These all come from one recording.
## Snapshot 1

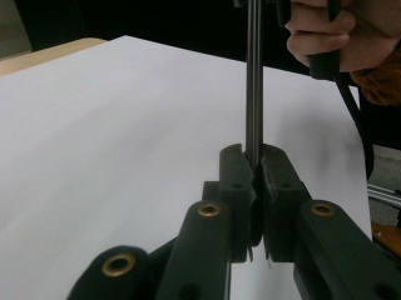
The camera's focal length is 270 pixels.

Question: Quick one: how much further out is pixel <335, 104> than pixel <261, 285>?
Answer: 24.0cm

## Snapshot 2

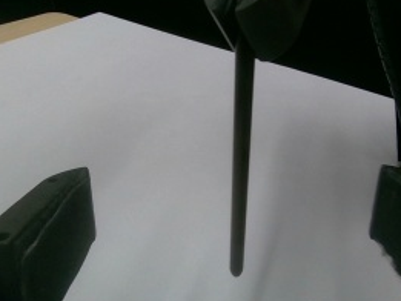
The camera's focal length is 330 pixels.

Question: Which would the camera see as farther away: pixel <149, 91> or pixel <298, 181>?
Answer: pixel <149, 91>

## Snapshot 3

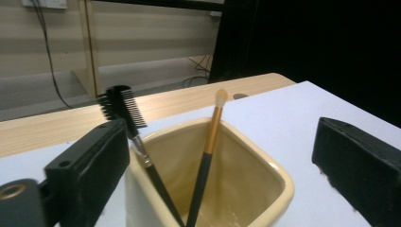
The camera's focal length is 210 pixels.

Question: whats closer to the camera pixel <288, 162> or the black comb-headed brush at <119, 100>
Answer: the black comb-headed brush at <119, 100>

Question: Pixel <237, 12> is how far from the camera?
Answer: 124.1cm

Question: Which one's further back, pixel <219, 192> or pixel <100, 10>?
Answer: pixel <100, 10>

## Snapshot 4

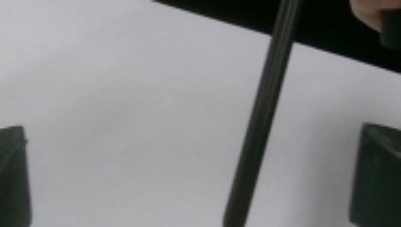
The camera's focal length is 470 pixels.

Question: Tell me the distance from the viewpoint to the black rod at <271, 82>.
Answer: 13.2cm

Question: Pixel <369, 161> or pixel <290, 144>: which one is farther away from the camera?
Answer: pixel <290, 144>

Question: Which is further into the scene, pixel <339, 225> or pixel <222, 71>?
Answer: pixel <222, 71>

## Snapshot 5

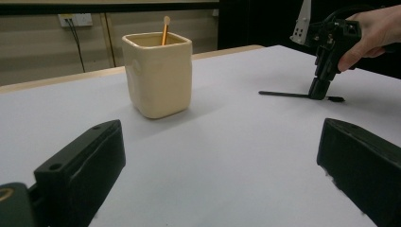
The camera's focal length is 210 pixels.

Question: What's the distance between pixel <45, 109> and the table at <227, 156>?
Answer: 29.5cm

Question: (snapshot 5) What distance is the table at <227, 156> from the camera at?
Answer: 25.3cm

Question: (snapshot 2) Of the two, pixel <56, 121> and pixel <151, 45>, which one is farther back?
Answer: pixel <151, 45>

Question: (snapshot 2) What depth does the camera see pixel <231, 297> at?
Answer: 19.9cm

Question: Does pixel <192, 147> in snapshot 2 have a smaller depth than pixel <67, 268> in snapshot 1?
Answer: nope

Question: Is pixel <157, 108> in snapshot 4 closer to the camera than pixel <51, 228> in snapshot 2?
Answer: nope

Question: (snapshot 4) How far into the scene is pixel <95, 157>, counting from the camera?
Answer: 30.1cm

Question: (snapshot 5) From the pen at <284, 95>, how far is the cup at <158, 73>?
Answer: 25.5cm

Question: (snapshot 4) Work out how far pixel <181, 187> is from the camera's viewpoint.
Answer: 29.4cm

